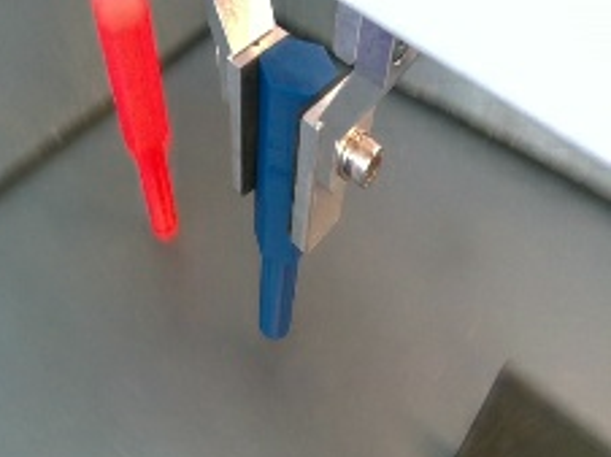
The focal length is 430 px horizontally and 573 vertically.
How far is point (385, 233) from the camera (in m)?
0.24
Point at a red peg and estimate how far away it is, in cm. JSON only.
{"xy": [123, 9], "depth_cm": 16.8}
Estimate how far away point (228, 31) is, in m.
0.13
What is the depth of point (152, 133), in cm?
20.2
